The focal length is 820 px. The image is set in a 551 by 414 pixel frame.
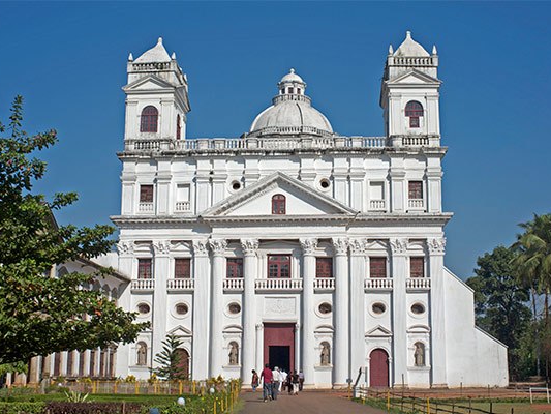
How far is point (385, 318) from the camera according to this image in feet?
168

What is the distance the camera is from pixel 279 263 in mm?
52593

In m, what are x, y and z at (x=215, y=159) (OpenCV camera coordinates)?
(-3.93, -3.08, 54.00)

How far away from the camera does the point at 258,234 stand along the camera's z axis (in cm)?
5214

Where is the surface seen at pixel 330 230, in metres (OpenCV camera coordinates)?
(3.44, 1.46, 51.66)

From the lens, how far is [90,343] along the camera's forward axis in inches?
985

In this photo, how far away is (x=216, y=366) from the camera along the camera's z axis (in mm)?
50750

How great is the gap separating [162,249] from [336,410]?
81.9ft

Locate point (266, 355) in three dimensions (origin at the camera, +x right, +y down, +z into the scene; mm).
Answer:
(-578, 9224, 51225)

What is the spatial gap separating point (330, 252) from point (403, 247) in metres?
4.61

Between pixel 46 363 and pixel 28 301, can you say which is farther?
pixel 46 363

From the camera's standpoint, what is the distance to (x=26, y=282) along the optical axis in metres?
23.7

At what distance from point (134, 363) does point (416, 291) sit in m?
18.2

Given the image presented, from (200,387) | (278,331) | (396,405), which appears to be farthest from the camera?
(278,331)

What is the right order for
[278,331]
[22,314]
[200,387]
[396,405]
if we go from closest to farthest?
[22,314] → [396,405] → [200,387] → [278,331]

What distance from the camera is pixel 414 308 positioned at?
2024 inches

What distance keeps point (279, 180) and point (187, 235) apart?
695cm

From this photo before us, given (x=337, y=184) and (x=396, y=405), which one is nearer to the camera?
(x=396, y=405)

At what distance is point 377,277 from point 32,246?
30765 mm

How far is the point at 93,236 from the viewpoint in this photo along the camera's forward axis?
25.5m

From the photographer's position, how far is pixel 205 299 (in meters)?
52.3

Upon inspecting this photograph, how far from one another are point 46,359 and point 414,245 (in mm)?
23071

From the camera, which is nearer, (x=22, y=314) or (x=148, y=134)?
(x=22, y=314)
